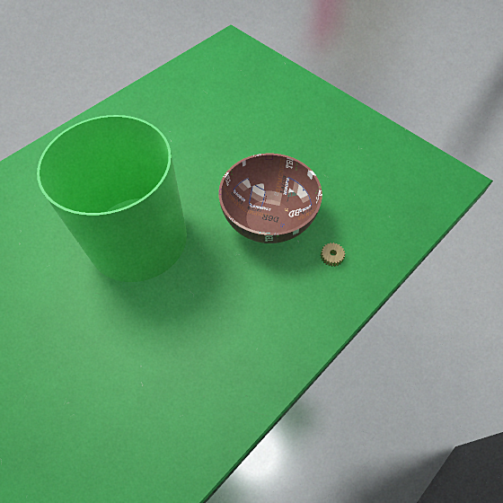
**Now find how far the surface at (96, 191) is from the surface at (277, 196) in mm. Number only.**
225

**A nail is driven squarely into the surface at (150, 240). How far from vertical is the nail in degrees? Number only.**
89

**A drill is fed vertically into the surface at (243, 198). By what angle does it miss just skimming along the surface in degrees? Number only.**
44

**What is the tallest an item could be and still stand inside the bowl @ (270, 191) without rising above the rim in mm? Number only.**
53

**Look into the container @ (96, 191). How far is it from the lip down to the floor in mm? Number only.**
135

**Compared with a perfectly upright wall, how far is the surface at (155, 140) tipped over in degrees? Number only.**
1

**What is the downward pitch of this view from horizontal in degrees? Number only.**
59

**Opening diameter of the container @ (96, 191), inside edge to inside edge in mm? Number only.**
123

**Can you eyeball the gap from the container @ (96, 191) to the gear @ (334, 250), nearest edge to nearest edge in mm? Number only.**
166

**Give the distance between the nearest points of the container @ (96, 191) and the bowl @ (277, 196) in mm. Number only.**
44

